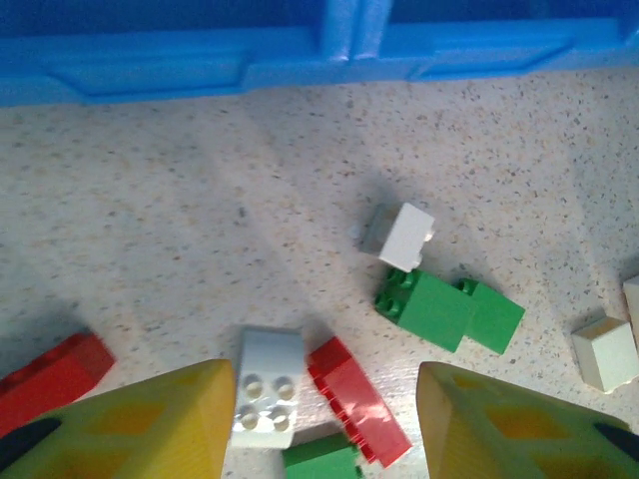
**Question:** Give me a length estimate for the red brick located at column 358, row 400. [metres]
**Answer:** around 0.070 metres

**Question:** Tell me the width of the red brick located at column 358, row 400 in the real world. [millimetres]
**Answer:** around 25 millimetres

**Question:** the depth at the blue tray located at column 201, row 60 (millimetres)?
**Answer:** around 153 millimetres

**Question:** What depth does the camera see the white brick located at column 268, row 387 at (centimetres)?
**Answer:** around 19.7 centimetres

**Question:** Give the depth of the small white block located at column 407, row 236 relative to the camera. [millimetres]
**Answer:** around 196 millimetres

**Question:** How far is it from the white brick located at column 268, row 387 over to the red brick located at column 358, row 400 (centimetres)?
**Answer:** around 4.7 centimetres

